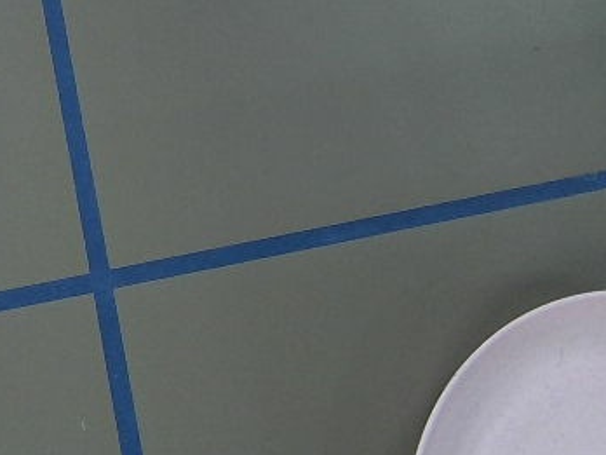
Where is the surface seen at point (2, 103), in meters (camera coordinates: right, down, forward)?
(-0.157, -0.065, 0.412)

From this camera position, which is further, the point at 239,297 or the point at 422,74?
the point at 422,74

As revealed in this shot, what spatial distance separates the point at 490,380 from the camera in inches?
16.24

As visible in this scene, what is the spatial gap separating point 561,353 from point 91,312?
0.781ft

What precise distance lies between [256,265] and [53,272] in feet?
0.340

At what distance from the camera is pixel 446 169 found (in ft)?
1.449

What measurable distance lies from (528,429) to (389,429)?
0.070 m

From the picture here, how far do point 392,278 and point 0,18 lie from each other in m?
0.250

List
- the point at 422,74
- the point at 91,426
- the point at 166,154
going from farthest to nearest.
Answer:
the point at 422,74 > the point at 166,154 > the point at 91,426

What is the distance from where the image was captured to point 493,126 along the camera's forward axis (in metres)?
0.450

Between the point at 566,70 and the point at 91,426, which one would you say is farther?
the point at 566,70

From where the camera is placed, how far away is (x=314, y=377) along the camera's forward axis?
41.3 centimetres

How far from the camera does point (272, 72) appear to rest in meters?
0.437

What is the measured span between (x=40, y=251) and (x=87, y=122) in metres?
0.072

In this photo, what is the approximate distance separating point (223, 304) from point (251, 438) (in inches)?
2.64

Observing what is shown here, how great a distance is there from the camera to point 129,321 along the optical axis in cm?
40.3

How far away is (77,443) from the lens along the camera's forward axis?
38.9 centimetres

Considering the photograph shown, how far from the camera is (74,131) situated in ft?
1.361

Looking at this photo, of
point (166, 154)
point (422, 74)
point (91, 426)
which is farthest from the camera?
point (422, 74)

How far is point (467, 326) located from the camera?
1.411 ft

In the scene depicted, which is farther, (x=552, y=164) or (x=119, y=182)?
(x=552, y=164)

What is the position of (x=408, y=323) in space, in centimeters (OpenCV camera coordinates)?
(5.4, 4.9, 42.5)

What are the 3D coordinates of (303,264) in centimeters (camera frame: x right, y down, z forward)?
(0.0, 1.9, 42.1)
